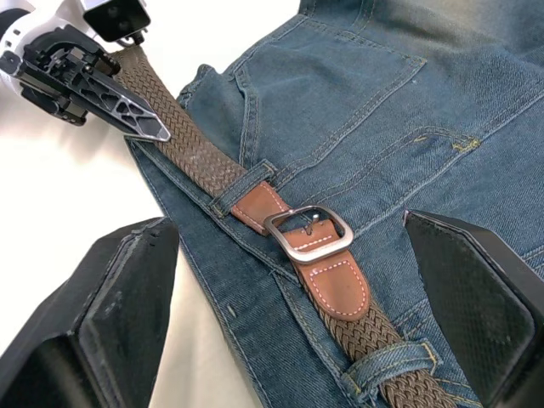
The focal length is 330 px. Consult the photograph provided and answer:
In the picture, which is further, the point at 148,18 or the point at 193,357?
the point at 148,18

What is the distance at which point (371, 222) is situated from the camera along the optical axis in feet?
0.70

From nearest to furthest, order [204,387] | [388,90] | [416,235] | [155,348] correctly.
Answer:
[155,348] → [416,235] → [204,387] → [388,90]

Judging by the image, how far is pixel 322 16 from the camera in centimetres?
37.2

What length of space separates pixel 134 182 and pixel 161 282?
0.21 meters

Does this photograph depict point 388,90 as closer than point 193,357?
No

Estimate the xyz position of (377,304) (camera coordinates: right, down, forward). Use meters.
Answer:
(0.056, 0.055, 0.179)

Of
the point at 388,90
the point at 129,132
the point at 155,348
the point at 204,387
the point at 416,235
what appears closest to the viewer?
the point at 155,348

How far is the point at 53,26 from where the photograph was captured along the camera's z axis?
0.21 m

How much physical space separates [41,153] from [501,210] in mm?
381

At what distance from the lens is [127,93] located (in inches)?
9.04

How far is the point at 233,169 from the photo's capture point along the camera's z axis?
238 millimetres

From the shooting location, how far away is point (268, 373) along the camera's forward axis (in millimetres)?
170

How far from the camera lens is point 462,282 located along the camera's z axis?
7.3 centimetres

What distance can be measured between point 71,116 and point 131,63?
6.2 centimetres

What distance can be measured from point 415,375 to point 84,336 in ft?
0.47

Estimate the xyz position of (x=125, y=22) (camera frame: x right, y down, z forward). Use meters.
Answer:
(-0.107, -0.131, 0.241)

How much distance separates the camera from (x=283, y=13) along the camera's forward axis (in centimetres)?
41.0

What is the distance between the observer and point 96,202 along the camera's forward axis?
0.872 feet

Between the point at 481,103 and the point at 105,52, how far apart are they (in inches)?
11.20

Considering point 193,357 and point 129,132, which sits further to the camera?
point 129,132

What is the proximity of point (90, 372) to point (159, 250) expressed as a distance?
0.103ft

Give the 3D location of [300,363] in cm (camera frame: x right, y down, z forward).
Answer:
(1.4, 8.2, 16.8)
